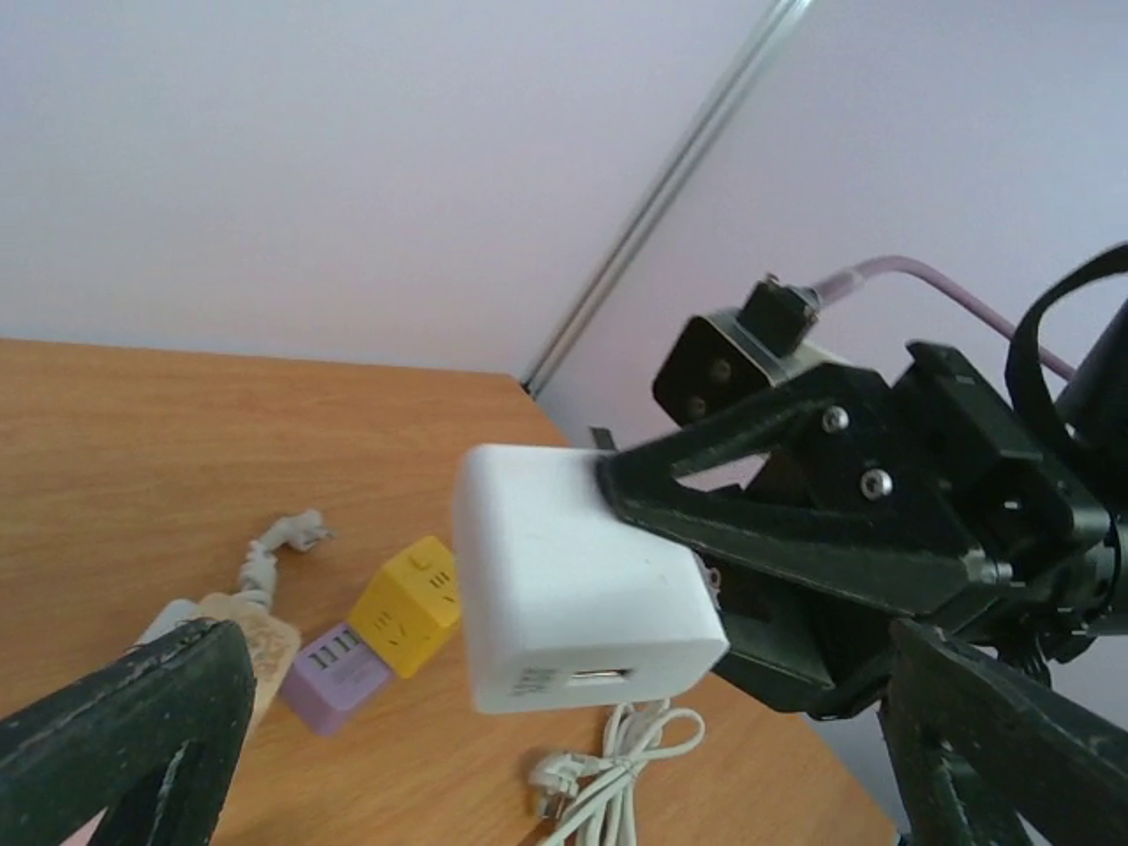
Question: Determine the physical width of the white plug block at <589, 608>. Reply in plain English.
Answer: The real-world width of the white plug block at <589, 608> is close to 4.9 centimeters.

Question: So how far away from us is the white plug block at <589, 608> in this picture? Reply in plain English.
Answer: The estimated depth of the white plug block at <589, 608> from the camera is 13.1 centimeters.

